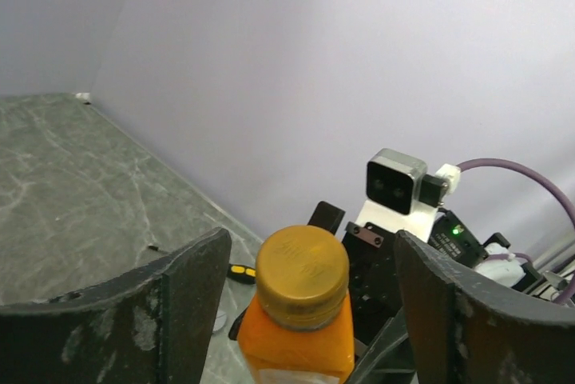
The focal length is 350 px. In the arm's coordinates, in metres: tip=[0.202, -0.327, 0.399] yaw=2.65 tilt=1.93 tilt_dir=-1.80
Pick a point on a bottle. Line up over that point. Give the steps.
Bottle: pixel (295, 336)
Going straight down, the gripper lands at: (309, 236)
Error right in the picture ≈ 0.018 m (as if seen from straight overhead; perspective puts the point's pixel left of the landing spot)
Error up in the picture ≈ -0.017 m
Picture right, in the arm's axes = (cos(yaw), sin(yaw)) = (cos(2.65), sin(2.65)) = (-0.882, 0.472)
Picture up, in the arm's axes = (-sin(yaw), cos(yaw)) = (-0.472, -0.882)
Move = error right · picture right + error up · picture up = 0.018 · (-0.882, 0.472) + (-0.017) · (-0.472, -0.882) = (-0.008, 0.023) m
Goal = tip + move = (0.202, -0.327) + (-0.008, 0.023) = (0.194, -0.304) m
Length of the move = √((-0.008)² + 0.023²) = 0.024 m
Lined up already (within 0.02 m)? 0.024 ≥ 0.02, so no
